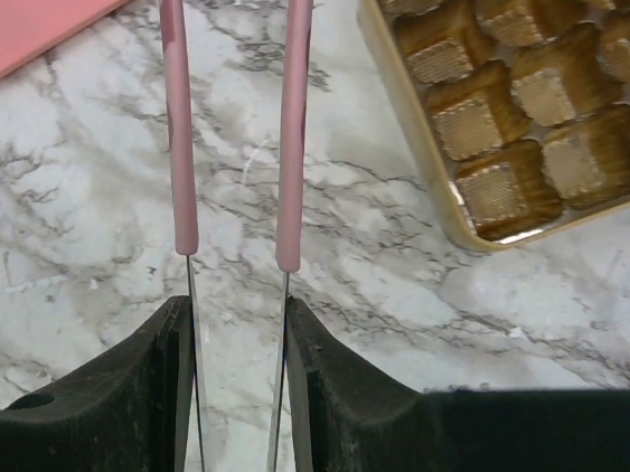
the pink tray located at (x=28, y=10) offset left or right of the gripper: 167 mm to the left
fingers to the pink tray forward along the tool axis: 289 mm
